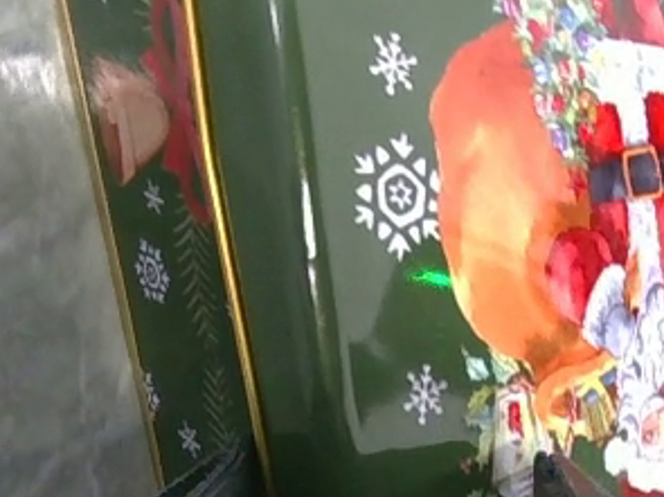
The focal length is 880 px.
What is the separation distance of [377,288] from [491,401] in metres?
0.03

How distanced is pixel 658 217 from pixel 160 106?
0.331 ft

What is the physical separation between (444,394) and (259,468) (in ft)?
0.11

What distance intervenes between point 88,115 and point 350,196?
62 mm

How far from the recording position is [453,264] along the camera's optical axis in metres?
0.14

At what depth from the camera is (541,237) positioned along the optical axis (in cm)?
15.5

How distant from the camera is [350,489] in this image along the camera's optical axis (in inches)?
4.97

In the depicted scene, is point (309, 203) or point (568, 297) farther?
point (568, 297)

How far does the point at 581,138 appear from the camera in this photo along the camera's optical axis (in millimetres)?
164

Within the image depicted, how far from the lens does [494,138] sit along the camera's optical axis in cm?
14.9

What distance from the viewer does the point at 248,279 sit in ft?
0.43

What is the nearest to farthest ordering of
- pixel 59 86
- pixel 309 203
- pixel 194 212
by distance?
pixel 309 203
pixel 194 212
pixel 59 86

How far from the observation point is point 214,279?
0.14 metres

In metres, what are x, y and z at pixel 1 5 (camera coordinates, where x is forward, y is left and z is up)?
(0.163, 0.056, 0.041)

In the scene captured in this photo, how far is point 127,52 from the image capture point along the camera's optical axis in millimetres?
154

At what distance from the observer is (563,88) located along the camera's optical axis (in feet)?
0.53

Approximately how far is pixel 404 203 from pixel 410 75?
0.065 ft

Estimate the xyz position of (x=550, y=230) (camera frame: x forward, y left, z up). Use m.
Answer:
(0.156, -0.039, 0.003)

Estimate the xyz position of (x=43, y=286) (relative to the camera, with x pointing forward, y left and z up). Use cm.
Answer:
(16.7, 5.2, -0.7)

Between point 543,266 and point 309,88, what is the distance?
0.181 feet

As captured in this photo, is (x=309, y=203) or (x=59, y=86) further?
(x=59, y=86)

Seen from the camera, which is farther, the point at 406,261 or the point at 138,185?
the point at 138,185

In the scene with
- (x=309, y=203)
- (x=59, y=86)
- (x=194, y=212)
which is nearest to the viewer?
(x=309, y=203)
